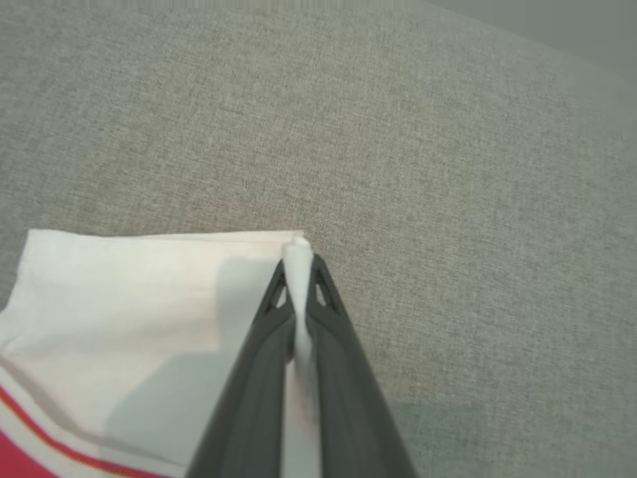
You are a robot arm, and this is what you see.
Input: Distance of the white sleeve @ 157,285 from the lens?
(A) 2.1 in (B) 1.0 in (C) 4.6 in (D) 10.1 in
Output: (C)
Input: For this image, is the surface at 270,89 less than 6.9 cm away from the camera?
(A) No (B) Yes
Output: (A)
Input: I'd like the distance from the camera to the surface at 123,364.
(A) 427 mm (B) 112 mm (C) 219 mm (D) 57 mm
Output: (B)
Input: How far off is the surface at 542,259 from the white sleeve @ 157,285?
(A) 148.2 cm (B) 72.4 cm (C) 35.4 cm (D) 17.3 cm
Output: (D)
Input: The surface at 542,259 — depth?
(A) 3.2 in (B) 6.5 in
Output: (B)
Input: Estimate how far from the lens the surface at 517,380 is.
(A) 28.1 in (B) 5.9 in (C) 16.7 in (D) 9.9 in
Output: (B)
